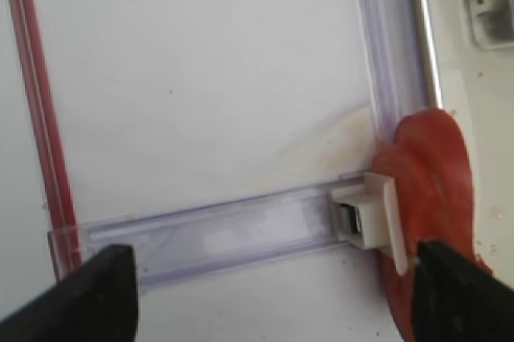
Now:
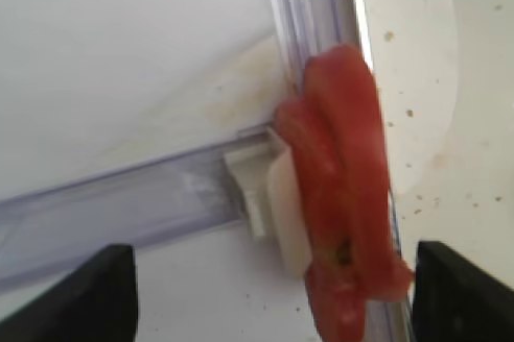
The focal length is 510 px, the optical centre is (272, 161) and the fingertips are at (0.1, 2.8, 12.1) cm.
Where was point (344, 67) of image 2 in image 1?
[436, 119]
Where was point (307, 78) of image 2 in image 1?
[400, 133]
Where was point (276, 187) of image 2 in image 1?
[388, 203]
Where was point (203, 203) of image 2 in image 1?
[309, 229]
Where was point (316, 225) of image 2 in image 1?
[414, 236]
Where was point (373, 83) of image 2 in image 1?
[459, 131]
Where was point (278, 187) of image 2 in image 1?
[389, 203]
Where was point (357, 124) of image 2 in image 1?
[450, 156]
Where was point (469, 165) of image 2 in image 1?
out of view
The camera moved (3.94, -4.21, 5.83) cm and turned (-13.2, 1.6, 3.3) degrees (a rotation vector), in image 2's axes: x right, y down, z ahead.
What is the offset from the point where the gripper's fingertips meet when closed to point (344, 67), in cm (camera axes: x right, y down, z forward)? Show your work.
Match in image 1: (436, 119)
Lens distortion: small
With the camera's turn undone = (436, 119) rotated by (13.2, -1.6, -3.3) degrees = (422, -12)
Parallax in y = -12 − 67 = -79 px
Pixels from centre = -12 − 161 = -173 px
Depth = (focal length × move down − pixels from centre × move ahead) / parallax = (510 × (-4.21) − (-173) × 5.83) / (-79) = (-2147.1 − (-1008.59)) / (-79) = -1138.51 / (-79) = 14.4 cm
Right of the camera = (x − centre x) × depth / focal length = (344 − 272) × 14.4 / 510 = 2.0 cm
Down from the camera = (y − centre y) × depth / focal length = (67 − 161) × 14.4 / 510 = -2.7 cm
From the fingertips = (right, down, depth) − fingertips = (2.0, -2.7, 14.4) − (0.1, 2.8, 12.1) = (1.9, -5.5, 2.3) cm
Between the fingers? no
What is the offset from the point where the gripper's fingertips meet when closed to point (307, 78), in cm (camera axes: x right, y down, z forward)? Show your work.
Match in image 1: (400, 133)
Lens distortion: small
With the camera's turn undone = (400, 133) rotated by (13.2, -1.6, -3.3) degrees = (385, 5)
Parallax in x = 385 − 307 = 78 px
Pixels from centre = 385 − 272 = 113 px
Depth = (focal length × move right − pixels from centre × move ahead) / parallax = (510 × 3.94 − 113 × 5.83) / 78 = (2009.4 − 658.79) / 78 = 1350.61 / 78 = 17.3 cm
Right of the camera = (x − centre x) × depth / focal length = (307 − 272) × 17.3 / 510 = 1.2 cm
Down from the camera = (y − centre y) × depth / focal length = (78 − 161) × 17.3 / 510 = -2.8 cm
From the fingertips = (right, down, depth) − fingertips = (1.2, -2.8, 17.3) − (0.1, 2.8, 12.1) = (1.1, -5.6, 5.2) cm
Between the fingers? no
